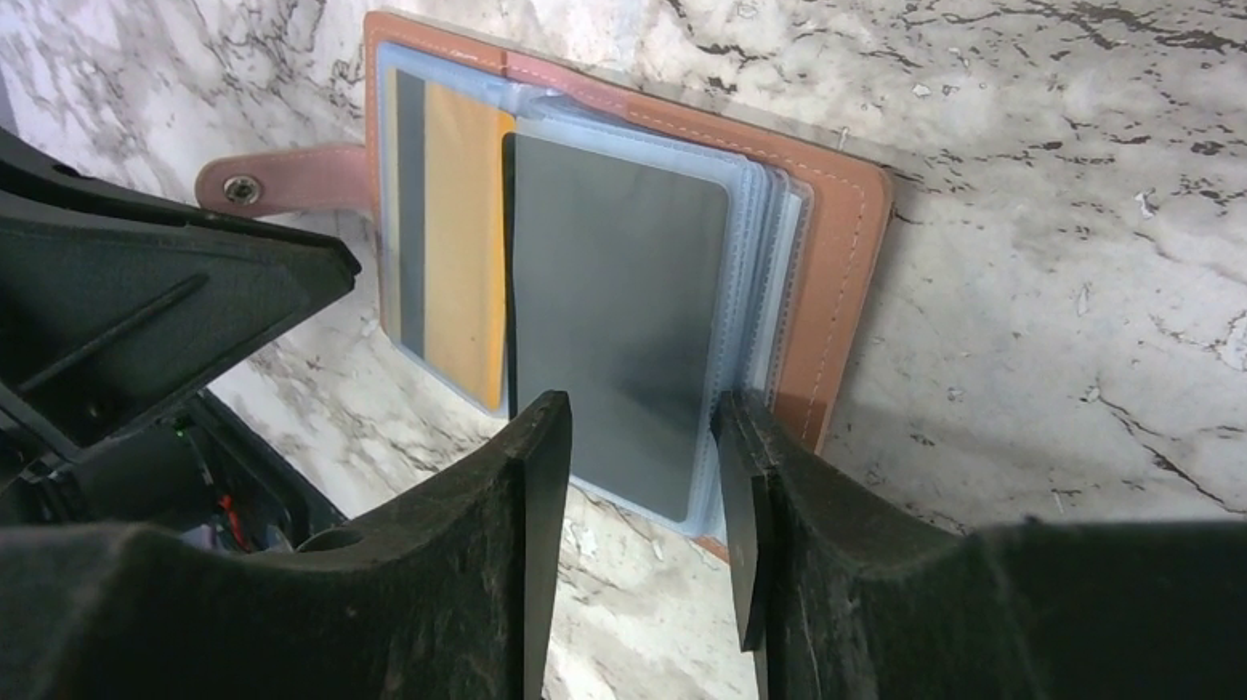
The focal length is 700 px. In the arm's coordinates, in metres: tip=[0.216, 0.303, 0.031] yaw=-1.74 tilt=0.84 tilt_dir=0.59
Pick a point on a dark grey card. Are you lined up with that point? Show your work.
Dark grey card: pixel (619, 300)
Spot straight below the gripper: (671, 392)
Offset right in the picture ≈ -0.012 m
Offset up in the picture ≈ 0.019 m
Picture right, in the arm's axes = (cos(yaw), sin(yaw)) = (cos(-1.74), sin(-1.74)) = (-0.168, -0.986)
Picture up, in the arm's axes = (-sin(yaw), cos(yaw)) = (0.986, -0.168)
Move = offset right · picture right + offset up · picture up = -0.012 · (-0.168, -0.986) + 0.019 · (0.986, -0.168) = (0.021, 0.009) m
Goal = tip + move = (0.216, 0.303) + (0.021, 0.009) = (0.237, 0.312) m
Length of the move = √(0.021² + 0.009²) = 0.023 m
Lined up (within 0.02 m)? 0.023 ≥ 0.02, so no
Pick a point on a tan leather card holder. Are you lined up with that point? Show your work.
Tan leather card holder: pixel (827, 284)
Spot straight below the gripper: (671, 392)
Offset right in the picture ≈ 0.034 m
Offset up in the picture ≈ 0.029 m
Picture right, in the arm's axes = (cos(yaw), sin(yaw)) = (cos(-1.74), sin(-1.74)) = (-0.168, -0.986)
Picture up, in the arm's axes = (-sin(yaw), cos(yaw)) = (0.986, -0.168)
Move = offset right · picture right + offset up · picture up = 0.034 · (-0.168, -0.986) + 0.029 · (0.986, -0.168) = (0.023, -0.038) m
Goal = tip + move = (0.216, 0.303) + (0.023, -0.038) = (0.239, 0.265) m
Length of the move = √(0.023² + (-0.038)²) = 0.044 m
Lined up (within 0.02 m)? 0.044 ≥ 0.02, so no
